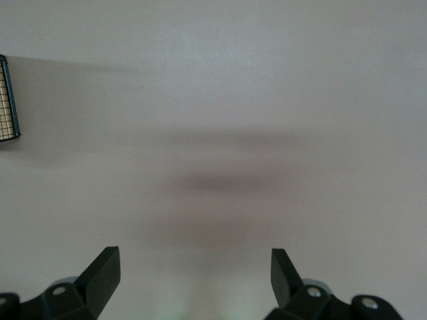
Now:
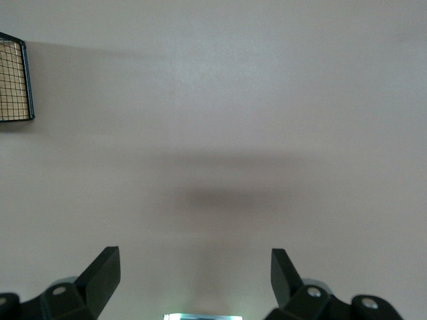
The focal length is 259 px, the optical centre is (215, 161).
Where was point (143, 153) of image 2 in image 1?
[136, 170]
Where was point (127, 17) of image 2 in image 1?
[114, 30]
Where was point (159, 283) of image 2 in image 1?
[156, 296]
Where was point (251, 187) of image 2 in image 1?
[247, 202]
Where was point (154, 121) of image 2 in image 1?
[146, 137]
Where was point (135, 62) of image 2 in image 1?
[124, 77]
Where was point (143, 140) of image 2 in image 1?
[135, 156]
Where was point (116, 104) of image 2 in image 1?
[105, 120]
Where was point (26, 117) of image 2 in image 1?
[11, 135]
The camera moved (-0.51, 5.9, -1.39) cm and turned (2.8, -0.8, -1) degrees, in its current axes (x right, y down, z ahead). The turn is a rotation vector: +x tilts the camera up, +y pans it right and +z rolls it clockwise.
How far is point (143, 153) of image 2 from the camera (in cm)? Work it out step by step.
In image 1: (136, 170)
Lens distortion: small
Corrected for the turn = (136, 170) rotated by (-2.8, 0.8, 1) degrees = (139, 181)
Disparity in y = 181 - 153 = 28 px
Pixels from centre = 181 - 161 = 20 px
Depth = (focal length * move down - pixels from centre * move ahead) / disparity = (259 * 5.9 - 20 * (-1.39)) / 28 = (1528.1 - (-27.8)) / 28 = 1555.9 / 28 = 55.6 cm
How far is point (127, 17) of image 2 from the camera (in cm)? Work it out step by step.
In image 1: (114, 30)
Lens distortion: small
Corrected for the turn = (114, 30) rotated by (-2.8, 0.8, 1) degrees = (123, 45)
Disparity in y = 45 - 17 = 28 px
Pixels from centre = 45 - 161 = -116 px
Depth = (focal length * move down - pixels from centre * move ahead) / disparity = (259 * 5.9 - (-116) * (-1.39)) / 28 = (1528.1 - 161.24) / 28 = 1366.86 / 28 = 48.8 cm
